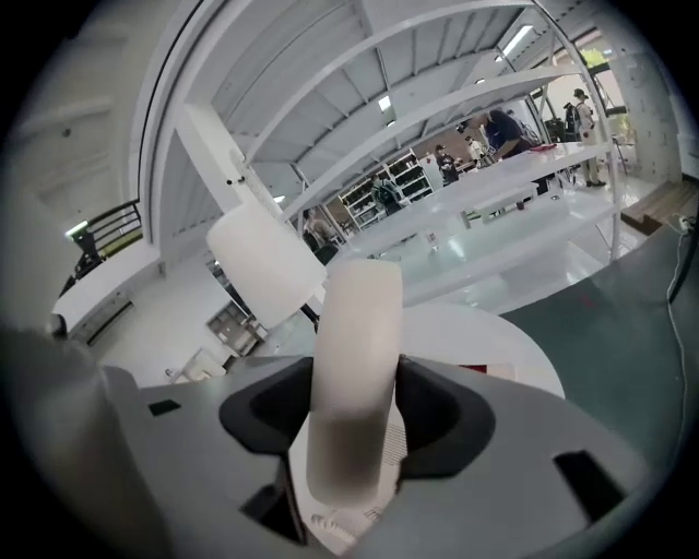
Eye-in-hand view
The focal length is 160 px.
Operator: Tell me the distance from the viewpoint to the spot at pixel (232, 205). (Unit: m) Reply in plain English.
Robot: Looking through the camera, the spot at pixel (232, 205) is about 0.817 m away.
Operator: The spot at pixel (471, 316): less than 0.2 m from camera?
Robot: no
